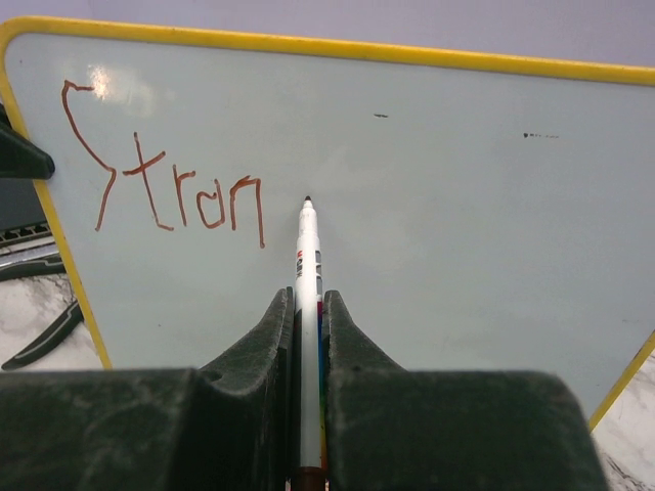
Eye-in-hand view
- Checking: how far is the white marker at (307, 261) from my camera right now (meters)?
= 0.154
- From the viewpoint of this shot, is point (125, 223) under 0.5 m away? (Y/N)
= Y
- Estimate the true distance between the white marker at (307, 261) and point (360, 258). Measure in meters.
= 0.069
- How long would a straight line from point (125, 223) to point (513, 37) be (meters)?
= 0.485
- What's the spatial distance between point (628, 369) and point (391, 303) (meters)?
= 0.157
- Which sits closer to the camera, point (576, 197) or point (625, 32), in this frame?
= point (576, 197)
